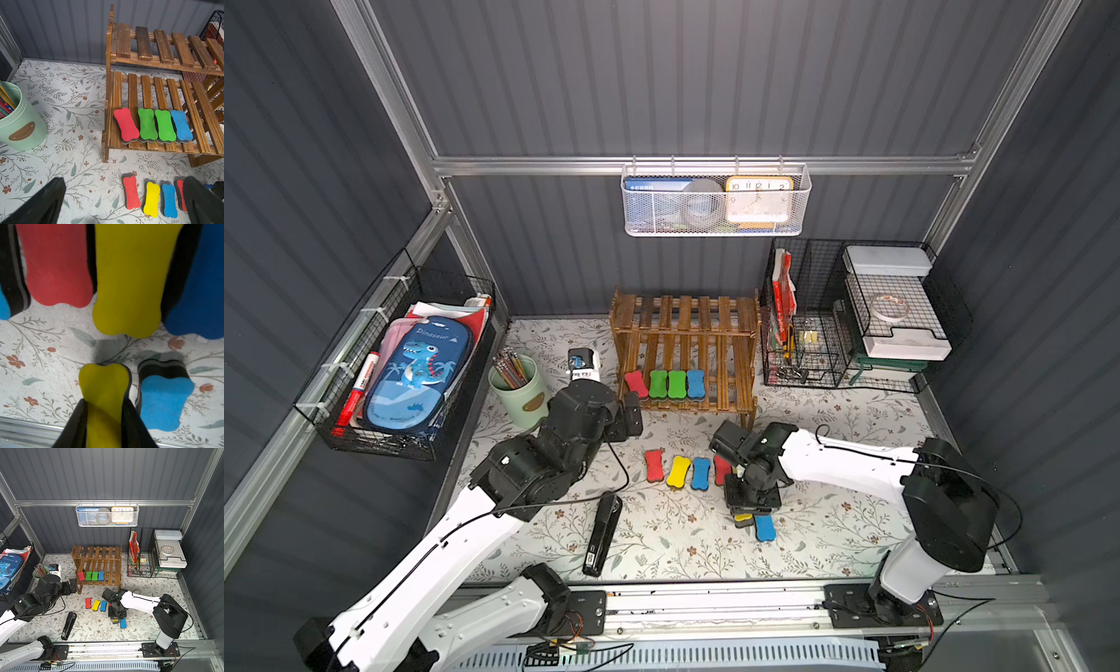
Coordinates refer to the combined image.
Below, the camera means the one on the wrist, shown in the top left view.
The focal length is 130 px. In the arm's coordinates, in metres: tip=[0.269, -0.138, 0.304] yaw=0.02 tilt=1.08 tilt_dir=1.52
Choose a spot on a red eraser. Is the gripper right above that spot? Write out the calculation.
Red eraser: at (126, 125)
Spot straight below the gripper: (107, 198)
Gap right in the picture ≈ 0.025 m
Gap up in the picture ≈ 0.114 m
Picture right, in the arm's axes = (cos(yaw), sin(yaw)) = (cos(0.02), sin(0.02)) = (1.000, 0.020)
Picture up, in the arm's axes = (-sin(yaw), cos(yaw)) = (-0.020, 1.000)
Move = gap right · picture right + gap up · picture up = 0.025 · (1.000, 0.020) + 0.114 · (-0.020, 1.000) = (0.023, 0.115) m
Goal = tip + move = (0.269, -0.138) + (0.023, 0.115) = (0.292, -0.023) m
Distance to move = √(0.023² + 0.115²) = 0.117 m
Lined up (within 0.02 m)? 0.117 ≥ 0.02, so no
